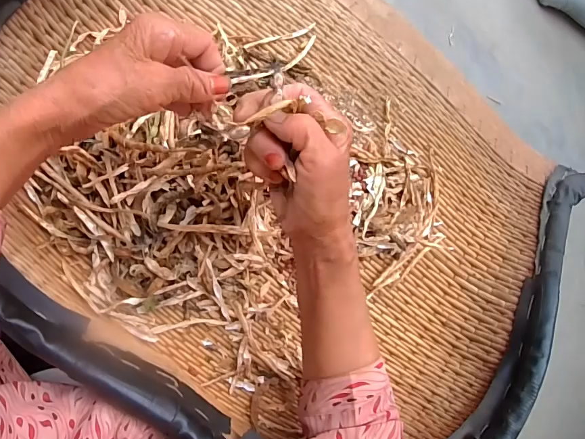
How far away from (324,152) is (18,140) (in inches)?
7.16

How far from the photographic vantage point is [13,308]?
22.7 centimetres

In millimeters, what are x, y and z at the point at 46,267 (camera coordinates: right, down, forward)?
(-225, 48, 336)

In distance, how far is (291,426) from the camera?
1.354 ft

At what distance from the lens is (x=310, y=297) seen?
32.0 cm

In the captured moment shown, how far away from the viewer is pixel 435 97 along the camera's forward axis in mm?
510

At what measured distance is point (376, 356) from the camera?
329 mm

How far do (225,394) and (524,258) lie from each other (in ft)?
1.312

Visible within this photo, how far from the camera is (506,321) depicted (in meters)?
0.450

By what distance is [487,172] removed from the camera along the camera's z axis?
529 millimetres

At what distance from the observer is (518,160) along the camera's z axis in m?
0.544

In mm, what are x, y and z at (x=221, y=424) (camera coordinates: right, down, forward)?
(-48, 167, 308)

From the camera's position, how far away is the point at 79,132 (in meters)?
0.204

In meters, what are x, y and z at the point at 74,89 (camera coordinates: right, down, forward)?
(-0.110, -0.069, 0.188)
